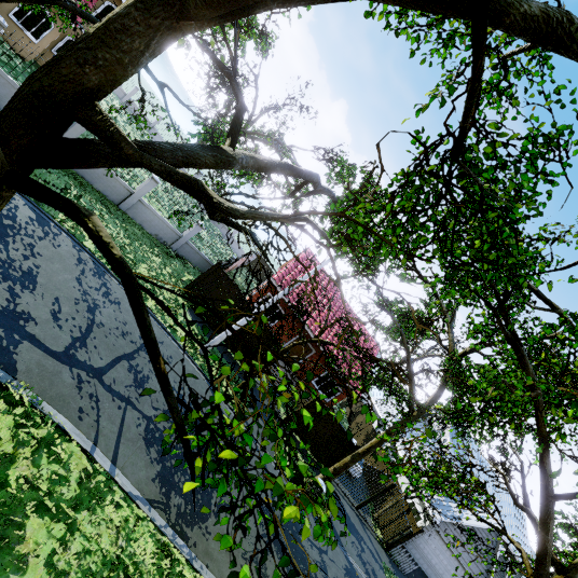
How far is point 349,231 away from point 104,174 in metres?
13.2

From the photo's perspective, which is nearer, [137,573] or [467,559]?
[137,573]

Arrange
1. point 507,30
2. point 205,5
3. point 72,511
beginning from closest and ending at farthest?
1. point 205,5
2. point 507,30
3. point 72,511

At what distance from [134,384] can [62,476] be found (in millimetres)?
3772

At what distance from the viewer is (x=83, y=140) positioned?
349 centimetres

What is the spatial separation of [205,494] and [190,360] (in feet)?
19.0

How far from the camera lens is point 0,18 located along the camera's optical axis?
41.0 ft

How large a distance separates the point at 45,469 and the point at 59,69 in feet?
22.5

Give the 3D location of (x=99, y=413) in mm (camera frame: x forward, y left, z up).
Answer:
(8396, 4676, -3101)

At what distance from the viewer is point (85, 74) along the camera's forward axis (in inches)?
114

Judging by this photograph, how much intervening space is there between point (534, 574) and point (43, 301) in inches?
535

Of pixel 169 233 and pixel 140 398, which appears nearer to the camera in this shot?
pixel 140 398

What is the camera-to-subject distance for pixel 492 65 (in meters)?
6.67

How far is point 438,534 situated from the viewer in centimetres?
2205

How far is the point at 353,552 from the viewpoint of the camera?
52.8 feet

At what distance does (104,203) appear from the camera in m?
16.9

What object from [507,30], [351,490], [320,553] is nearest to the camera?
[507,30]

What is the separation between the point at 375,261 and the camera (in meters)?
15.2

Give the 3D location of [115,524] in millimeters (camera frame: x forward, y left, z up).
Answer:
(6811, 3548, -4843)

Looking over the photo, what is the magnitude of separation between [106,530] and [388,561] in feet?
64.6

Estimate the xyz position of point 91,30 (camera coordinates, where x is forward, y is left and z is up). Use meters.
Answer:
(2.89, 1.57, 2.03)

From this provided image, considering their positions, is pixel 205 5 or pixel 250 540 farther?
pixel 250 540

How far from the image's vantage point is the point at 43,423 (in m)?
7.02
